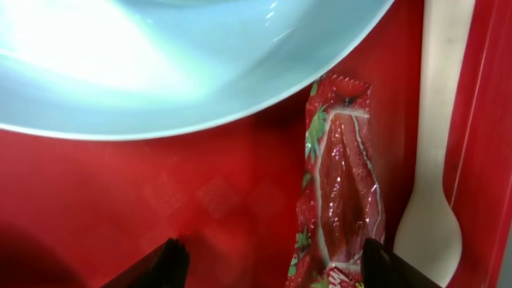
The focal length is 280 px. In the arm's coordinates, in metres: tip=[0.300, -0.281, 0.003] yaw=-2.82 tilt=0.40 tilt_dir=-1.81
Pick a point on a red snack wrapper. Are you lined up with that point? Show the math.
Red snack wrapper: at (339, 205)
Going straight down, the gripper lands at: (266, 242)
Gap right in the picture ≈ 0.024 m
Gap up in the picture ≈ 0.016 m
Picture right, in the arm's axes = (cos(yaw), sin(yaw)) = (cos(-2.82), sin(-2.82)) = (-0.949, -0.316)
Picture up, in the arm's axes = (-sin(yaw), cos(yaw)) = (0.316, -0.949)
Move = gap right × picture right + gap up × picture up = 0.024 × (-0.949, -0.316) + 0.016 × (0.316, -0.949) = (-0.018, -0.023) m
New position = tip + move = (0.300, -0.281) + (-0.018, -0.023) = (0.282, -0.304) m
Distance to move = √((-0.018)² + (-0.023)²) = 0.029 m
Lined up (within 0.02 m)? 0.029 ≥ 0.02, so no
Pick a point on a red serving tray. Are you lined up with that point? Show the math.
Red serving tray: at (99, 197)
Going straight down, the gripper lands at: (266, 242)
Gap right in the picture ≈ -0.055 m
Gap up in the picture ≈ 0.021 m
Picture right, in the arm's axes = (cos(yaw), sin(yaw)) = (cos(-2.82), sin(-2.82)) = (-0.949, -0.316)
Picture up, in the arm's axes = (-sin(yaw), cos(yaw)) = (0.316, -0.949)
Move = gap right × picture right + gap up × picture up = -0.055 × (-0.949, -0.316) + 0.021 × (0.316, -0.949) = (0.059, -0.003) m
New position = tip + move = (0.300, -0.281) + (0.059, -0.003) = (0.359, -0.284) m
Distance to move = √(0.059² + (-0.003)²) = 0.059 m
Lined up (within 0.02 m)? 0.059 ≥ 0.02, so no
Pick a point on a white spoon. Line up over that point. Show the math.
White spoon: at (429, 240)
Going straight down, the gripper lands at: (266, 242)
Gap right in the picture ≈ 0.065 m
Gap up in the picture ≈ -0.002 m
Picture right, in the arm's axes = (cos(yaw), sin(yaw)) = (cos(-2.82), sin(-2.82)) = (-0.949, -0.316)
Picture up, in the arm's axes = (-sin(yaw), cos(yaw)) = (0.316, -0.949)
Move = gap right × picture right + gap up × picture up = 0.065 × (-0.949, -0.316) + (-0.002) × (0.316, -0.949) = (-0.062, -0.019) m
New position = tip + move = (0.300, -0.281) + (-0.062, -0.019) = (0.238, -0.300) m
Distance to move = √((-0.062)² + (-0.019)²) = 0.065 m
Lined up already (within 0.02 m)? 0.065 ≥ 0.02, so no
